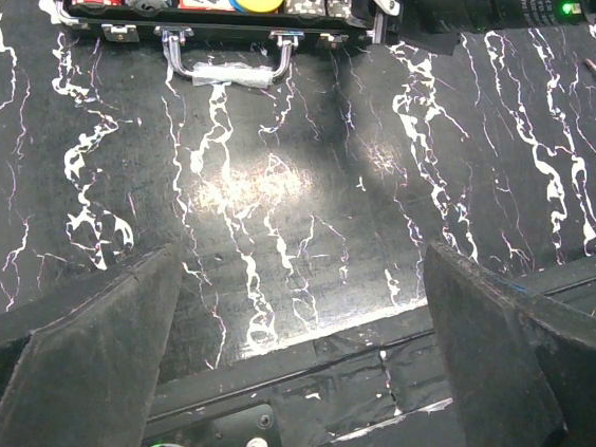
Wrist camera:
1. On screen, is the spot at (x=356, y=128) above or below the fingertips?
In the photo, the spot at (x=356, y=128) is above the fingertips.
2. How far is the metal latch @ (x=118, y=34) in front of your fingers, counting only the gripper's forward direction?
About 28.2 centimetres.
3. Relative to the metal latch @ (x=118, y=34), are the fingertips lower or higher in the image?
The fingertips are lower in the image.
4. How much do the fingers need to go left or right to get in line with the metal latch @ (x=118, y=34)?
Should be 16.3 centimetres to the left.
